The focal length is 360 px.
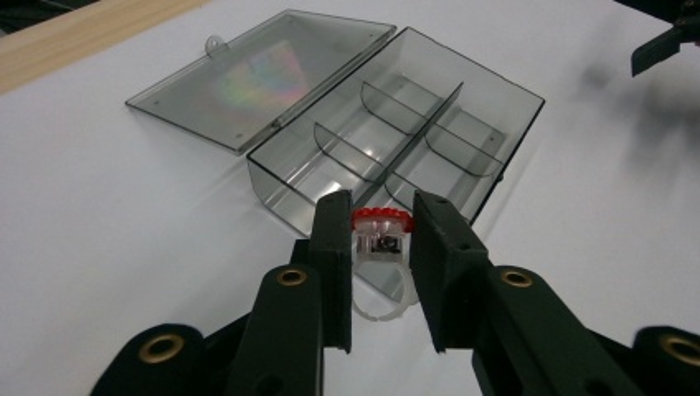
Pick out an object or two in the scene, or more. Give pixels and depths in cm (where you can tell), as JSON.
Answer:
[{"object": "toy ring", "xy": [378, 241]}, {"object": "box", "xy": [388, 141], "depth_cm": 27.7}]

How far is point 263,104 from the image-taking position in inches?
11.06

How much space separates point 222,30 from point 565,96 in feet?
1.078

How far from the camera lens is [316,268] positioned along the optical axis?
3.01 inches

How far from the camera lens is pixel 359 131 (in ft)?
0.912

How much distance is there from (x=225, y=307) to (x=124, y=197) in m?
0.099

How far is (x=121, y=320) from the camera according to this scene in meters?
0.188

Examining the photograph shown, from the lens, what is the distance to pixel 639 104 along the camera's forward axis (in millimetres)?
351

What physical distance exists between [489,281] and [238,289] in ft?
0.546

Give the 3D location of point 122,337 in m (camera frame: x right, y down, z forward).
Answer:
(-0.118, 0.072, 0.184)

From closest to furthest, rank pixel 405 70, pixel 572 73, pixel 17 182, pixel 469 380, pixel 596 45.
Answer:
pixel 469 380 < pixel 17 182 < pixel 405 70 < pixel 572 73 < pixel 596 45

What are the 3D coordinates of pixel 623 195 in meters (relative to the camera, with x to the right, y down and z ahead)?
(0.220, -0.002, 0.286)

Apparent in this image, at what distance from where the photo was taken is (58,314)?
0.186 meters

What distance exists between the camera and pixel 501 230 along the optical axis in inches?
9.92

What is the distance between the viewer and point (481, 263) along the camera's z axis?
7.5 cm

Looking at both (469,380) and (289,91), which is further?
(289,91)

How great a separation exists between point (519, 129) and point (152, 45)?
0.311 m

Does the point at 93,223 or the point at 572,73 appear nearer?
the point at 93,223
